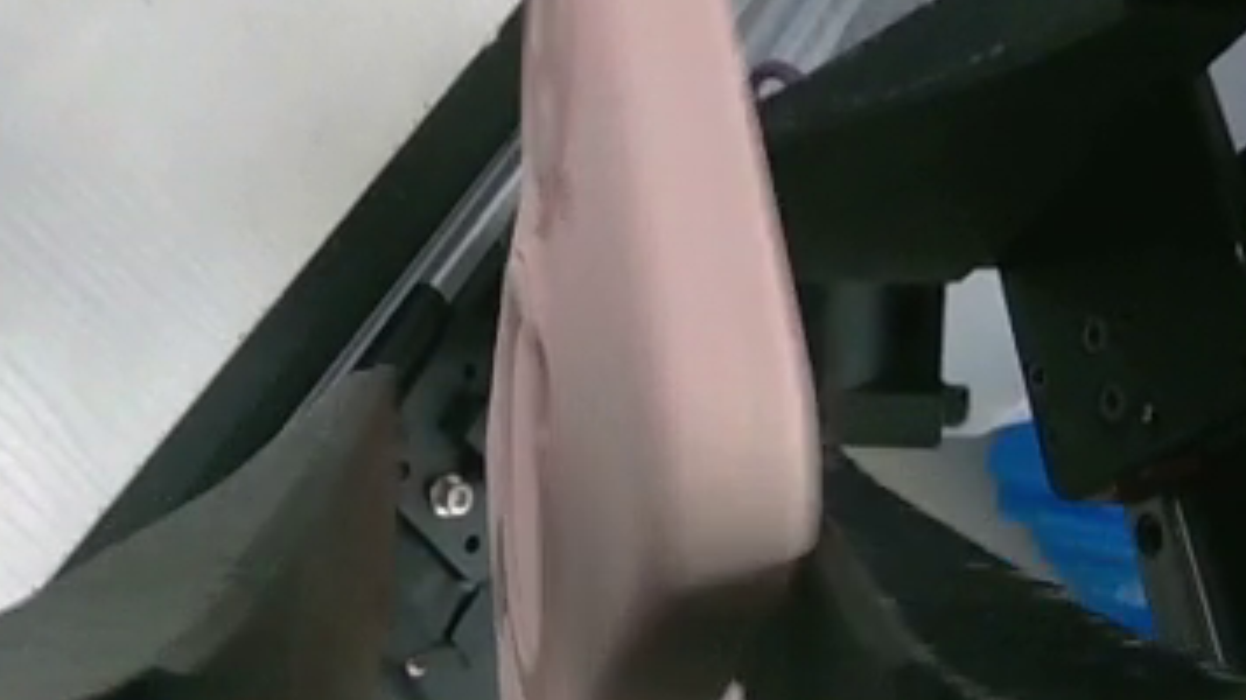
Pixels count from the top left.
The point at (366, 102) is 0.0 in above the tabletop.
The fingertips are 9.5 in off the tabletop.
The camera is 13.8 in above the tabletop.
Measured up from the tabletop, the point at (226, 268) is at 0.0 in.
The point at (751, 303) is 11.3 in above the tabletop.
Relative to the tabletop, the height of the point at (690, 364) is 11.2 in.
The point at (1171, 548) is 10.8 in above the tabletop.
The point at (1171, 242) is 10.9 in above the tabletop.
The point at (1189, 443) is 11.0 in above the tabletop.
